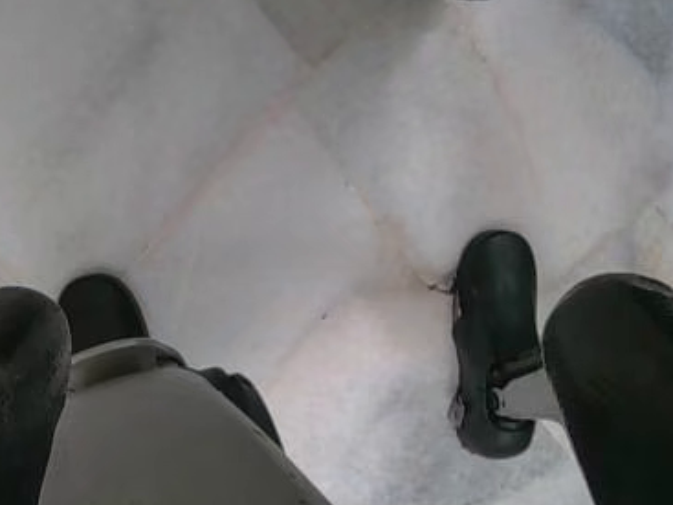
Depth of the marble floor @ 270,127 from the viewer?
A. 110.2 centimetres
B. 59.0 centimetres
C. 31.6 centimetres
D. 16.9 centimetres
B
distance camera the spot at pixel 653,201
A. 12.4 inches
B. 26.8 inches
B
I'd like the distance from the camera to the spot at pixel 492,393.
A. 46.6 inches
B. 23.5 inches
B
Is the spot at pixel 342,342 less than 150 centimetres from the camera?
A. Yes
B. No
A
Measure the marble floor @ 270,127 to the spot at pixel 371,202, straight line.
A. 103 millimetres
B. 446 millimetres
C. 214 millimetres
A
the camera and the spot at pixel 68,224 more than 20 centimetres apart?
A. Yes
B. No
A
